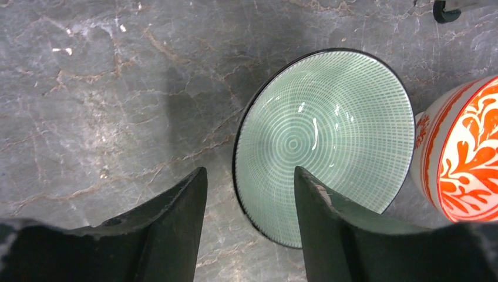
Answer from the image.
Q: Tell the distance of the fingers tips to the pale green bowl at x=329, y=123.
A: 6.7 centimetres
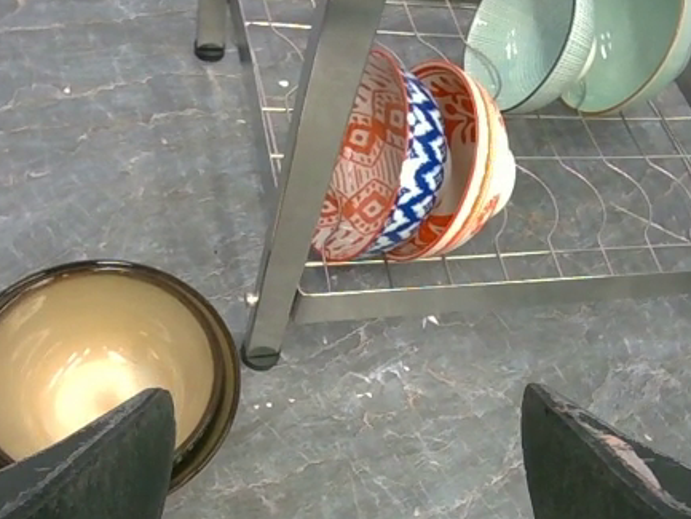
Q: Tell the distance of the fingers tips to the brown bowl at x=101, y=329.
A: 23.4 centimetres
